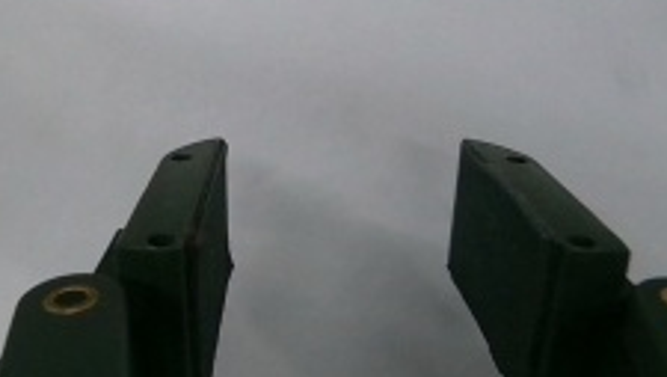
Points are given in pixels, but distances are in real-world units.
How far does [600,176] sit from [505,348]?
5.7cm

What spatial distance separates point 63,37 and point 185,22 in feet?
0.09

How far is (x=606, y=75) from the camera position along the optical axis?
0.14 meters

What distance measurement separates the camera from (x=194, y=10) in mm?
143

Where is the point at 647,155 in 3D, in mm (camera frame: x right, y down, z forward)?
(61, -6, 129)

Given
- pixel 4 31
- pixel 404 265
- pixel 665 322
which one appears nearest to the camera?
pixel 665 322

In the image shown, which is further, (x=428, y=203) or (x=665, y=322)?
(x=428, y=203)

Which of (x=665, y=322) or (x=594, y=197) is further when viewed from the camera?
(x=594, y=197)

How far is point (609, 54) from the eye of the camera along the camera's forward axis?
13.8cm

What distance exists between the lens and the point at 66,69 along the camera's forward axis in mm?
137

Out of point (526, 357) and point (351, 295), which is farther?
point (351, 295)

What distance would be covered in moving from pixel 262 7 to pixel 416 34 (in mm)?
35

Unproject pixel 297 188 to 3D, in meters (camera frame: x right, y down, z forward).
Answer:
(-0.007, 0.000, 0.126)

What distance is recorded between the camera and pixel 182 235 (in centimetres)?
7.4

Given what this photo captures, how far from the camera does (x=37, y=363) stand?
0.06m

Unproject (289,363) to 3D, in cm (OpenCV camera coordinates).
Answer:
(-0.8, 3.1, 11.4)

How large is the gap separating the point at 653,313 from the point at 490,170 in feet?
0.09

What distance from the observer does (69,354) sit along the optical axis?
0.196 ft

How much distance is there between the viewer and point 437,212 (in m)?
0.12

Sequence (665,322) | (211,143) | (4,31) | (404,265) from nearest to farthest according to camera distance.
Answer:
(665,322) → (211,143) → (404,265) → (4,31)

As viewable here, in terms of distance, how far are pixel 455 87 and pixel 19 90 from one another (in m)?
0.09

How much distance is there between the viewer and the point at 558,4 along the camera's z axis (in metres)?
0.14

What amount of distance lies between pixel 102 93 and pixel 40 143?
1.7 centimetres
